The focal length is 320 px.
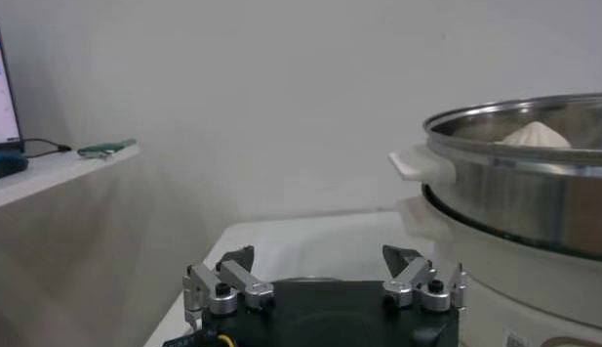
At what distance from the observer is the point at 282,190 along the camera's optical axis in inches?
27.21

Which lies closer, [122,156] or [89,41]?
[122,156]

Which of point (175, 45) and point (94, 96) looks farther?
point (94, 96)

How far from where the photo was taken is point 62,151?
623 millimetres

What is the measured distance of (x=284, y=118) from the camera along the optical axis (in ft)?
2.12

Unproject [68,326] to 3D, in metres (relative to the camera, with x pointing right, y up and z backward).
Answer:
(-0.645, -0.425, -0.880)

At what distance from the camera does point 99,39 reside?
643mm

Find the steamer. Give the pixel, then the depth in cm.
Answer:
(534, 190), 21.5 cm

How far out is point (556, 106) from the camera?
401 mm

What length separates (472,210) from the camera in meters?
0.26

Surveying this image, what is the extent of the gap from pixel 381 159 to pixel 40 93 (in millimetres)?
741

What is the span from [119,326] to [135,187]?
42.1 cm

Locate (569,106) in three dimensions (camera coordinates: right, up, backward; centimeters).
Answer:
(33.6, 8.4, -39.6)

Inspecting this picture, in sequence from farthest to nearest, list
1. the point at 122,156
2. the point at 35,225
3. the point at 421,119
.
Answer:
the point at 35,225
the point at 421,119
the point at 122,156

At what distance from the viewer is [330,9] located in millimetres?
579

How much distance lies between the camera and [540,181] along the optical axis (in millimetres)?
211

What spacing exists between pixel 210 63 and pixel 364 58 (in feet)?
0.98

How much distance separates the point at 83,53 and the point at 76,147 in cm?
20.5
